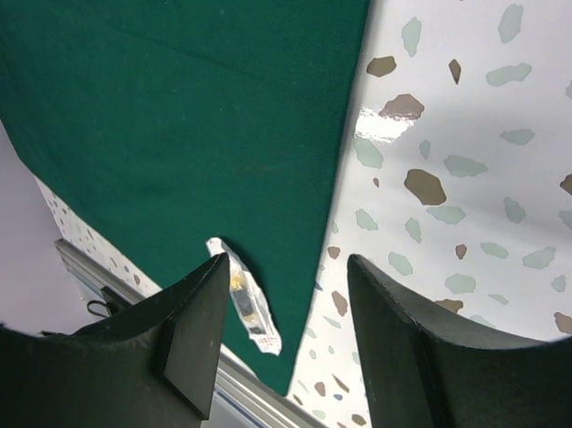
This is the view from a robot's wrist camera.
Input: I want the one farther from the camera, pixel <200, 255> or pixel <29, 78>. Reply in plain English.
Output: Between pixel <200, 255> and pixel <29, 78>, the object deeper in the scene is pixel <29, 78>.
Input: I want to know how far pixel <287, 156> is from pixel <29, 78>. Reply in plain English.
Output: The distance separating pixel <287, 156> and pixel <29, 78> is roughly 0.388 m.
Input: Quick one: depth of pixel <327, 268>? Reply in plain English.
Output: The camera's distance to pixel <327, 268> comes out to 0.239 m.
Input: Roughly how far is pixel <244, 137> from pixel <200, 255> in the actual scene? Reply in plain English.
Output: The distance separating pixel <244, 137> and pixel <200, 255> is roughly 0.152 m.
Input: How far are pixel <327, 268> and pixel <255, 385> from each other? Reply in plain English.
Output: Taking depth into account, pixel <327, 268> and pixel <255, 385> are 0.246 m apart.
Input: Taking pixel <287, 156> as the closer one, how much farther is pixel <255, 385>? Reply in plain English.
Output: Pixel <255, 385> sits deeper in the scene than pixel <287, 156>, by 0.200 m.
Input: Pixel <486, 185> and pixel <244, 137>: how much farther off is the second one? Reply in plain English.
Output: From the viewpoint, pixel <244, 137> is farther than pixel <486, 185> by approximately 0.079 m.
